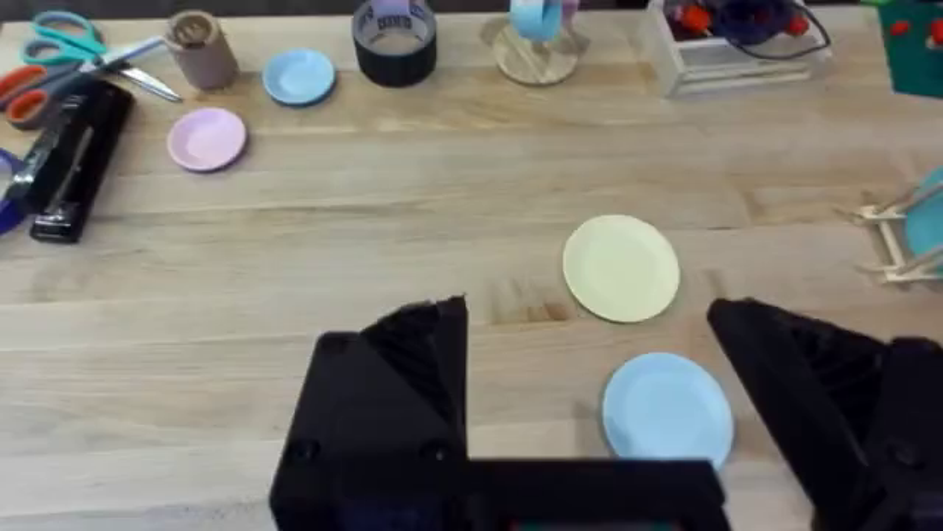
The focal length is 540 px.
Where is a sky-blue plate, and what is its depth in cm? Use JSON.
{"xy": [668, 413], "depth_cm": 47.8}
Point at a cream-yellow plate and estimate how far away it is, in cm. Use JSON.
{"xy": [619, 266], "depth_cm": 53.5}
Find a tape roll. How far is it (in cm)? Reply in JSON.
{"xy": [395, 36], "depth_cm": 63.6}
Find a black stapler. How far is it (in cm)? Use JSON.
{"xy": [72, 155], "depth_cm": 52.5}
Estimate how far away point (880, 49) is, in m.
0.666
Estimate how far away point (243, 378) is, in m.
0.482
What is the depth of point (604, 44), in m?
0.655
